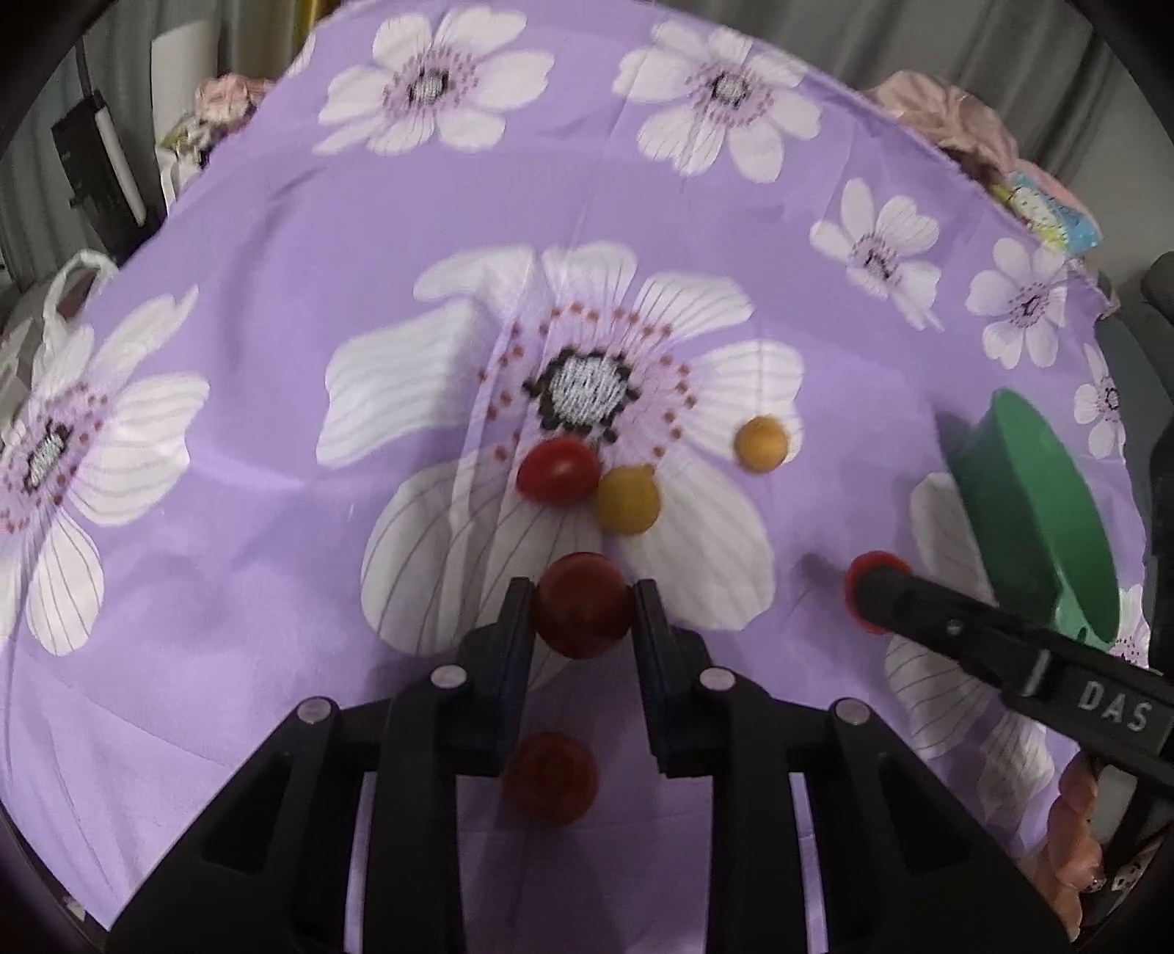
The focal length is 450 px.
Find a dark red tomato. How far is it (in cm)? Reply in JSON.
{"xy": [585, 604], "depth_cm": 10.9}
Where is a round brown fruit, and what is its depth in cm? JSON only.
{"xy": [552, 776], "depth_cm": 10.3}
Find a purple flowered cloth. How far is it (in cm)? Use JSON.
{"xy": [263, 501], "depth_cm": 14.0}
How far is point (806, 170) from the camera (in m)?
0.396
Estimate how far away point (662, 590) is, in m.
0.166
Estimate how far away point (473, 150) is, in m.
0.343
